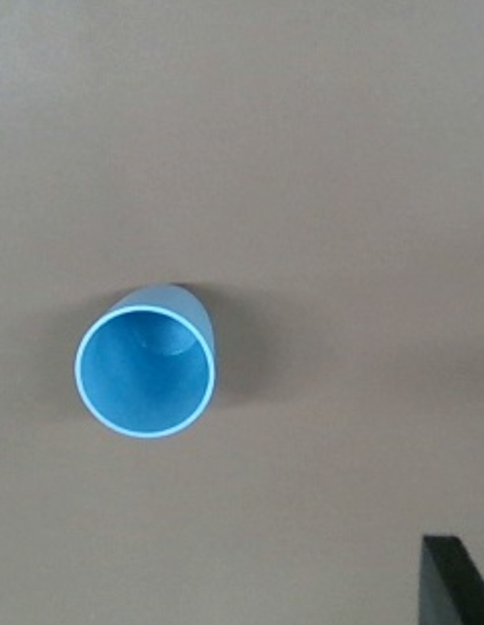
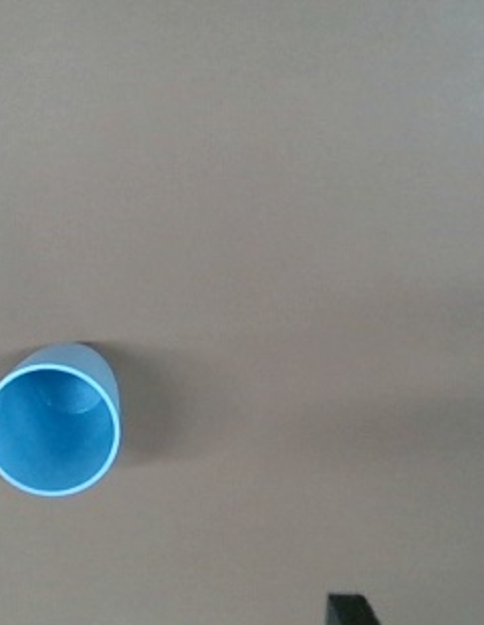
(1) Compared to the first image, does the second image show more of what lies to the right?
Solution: yes
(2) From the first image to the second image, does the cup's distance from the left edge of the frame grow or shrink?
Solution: shrink
